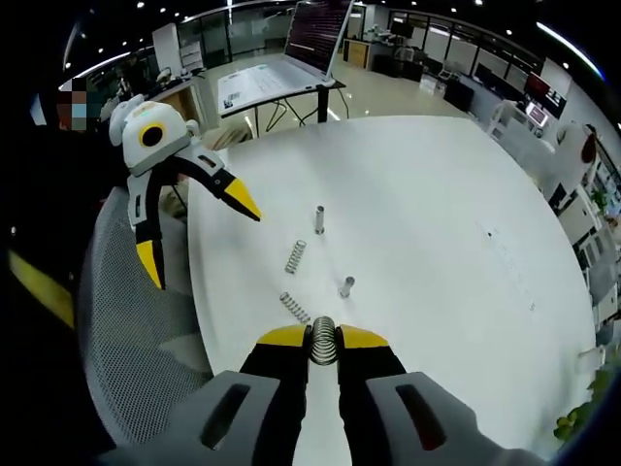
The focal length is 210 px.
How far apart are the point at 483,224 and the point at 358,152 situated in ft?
1.136

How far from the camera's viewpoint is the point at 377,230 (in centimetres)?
34.4

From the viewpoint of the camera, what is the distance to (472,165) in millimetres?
473

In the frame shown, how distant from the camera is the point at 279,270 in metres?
0.305

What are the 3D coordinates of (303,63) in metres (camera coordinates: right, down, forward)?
(-0.040, -0.472, 0.411)

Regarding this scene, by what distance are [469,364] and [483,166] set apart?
1.941 ft

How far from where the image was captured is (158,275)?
0.147 meters

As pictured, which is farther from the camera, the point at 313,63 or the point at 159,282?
the point at 313,63

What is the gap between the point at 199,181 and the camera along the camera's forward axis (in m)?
0.195

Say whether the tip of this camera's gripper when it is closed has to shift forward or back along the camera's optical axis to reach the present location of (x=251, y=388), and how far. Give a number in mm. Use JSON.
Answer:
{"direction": "back", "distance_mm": 76}

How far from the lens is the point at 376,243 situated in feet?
1.086

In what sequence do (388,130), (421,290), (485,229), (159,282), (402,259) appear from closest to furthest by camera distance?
(159,282) → (421,290) → (402,259) → (485,229) → (388,130)

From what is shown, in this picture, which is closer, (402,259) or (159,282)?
(159,282)

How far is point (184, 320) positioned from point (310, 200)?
12.20 inches

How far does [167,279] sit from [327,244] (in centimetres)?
27.9

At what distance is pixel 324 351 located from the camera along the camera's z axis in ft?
0.328

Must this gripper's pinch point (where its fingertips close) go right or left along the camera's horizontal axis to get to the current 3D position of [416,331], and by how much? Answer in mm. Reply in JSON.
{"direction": "right", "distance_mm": 141}

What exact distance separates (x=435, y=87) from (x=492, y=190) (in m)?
4.997

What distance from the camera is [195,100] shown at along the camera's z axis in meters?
1.434

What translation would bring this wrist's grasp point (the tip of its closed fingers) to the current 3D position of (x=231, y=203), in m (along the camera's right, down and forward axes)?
(-0.092, -0.096, 0.068)

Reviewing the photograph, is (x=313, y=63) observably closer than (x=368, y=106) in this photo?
Yes

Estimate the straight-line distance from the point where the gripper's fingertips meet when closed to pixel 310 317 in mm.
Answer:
152

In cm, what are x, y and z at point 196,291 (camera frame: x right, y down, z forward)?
(-19.6, 8.8, 28.1)

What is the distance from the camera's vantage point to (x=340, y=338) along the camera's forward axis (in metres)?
0.099

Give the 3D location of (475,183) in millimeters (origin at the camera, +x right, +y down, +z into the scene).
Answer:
(434, -145, 429)

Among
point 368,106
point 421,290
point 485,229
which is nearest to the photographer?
point 421,290

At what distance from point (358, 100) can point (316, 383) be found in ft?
10.360
